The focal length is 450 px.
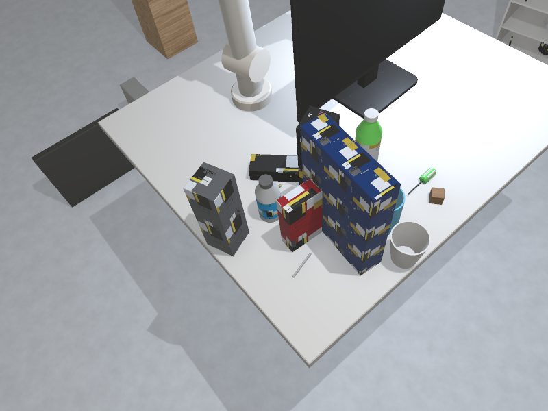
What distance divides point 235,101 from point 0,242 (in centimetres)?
155.6

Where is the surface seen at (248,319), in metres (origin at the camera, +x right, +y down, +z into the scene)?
(-0.104, 0.462, 1.803)

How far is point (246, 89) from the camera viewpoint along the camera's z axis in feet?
3.94

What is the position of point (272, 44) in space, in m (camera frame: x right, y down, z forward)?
(-0.005, -0.504, 1.396)

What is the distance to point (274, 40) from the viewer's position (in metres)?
1.41

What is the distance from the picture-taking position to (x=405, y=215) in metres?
1.01

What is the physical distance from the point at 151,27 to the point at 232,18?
1.87 m

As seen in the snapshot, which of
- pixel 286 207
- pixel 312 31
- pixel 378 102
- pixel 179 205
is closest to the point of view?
pixel 286 207

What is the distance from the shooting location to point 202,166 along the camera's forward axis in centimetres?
86.0

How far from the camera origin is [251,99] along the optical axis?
1217 mm

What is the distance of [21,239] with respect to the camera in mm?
2115

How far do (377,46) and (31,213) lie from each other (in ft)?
6.11

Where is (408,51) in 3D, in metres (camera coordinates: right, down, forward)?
(0.401, -0.460, 1.325)

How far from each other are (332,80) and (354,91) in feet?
0.55

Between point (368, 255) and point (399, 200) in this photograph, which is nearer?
point (368, 255)

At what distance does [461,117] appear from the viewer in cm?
116.3

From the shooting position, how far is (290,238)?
931 millimetres

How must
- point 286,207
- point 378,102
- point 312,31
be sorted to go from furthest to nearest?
point 378,102 → point 312,31 → point 286,207

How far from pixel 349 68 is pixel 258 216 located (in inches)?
17.18

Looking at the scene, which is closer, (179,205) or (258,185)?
(258,185)

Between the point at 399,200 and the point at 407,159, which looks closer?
the point at 399,200

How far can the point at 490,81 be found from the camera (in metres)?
1.23

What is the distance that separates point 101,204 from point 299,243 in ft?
4.97
